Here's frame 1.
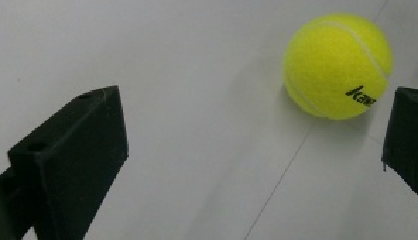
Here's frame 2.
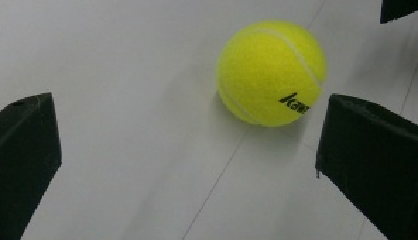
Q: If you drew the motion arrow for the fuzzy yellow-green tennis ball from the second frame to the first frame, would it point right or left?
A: right
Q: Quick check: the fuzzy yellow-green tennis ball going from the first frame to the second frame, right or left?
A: left
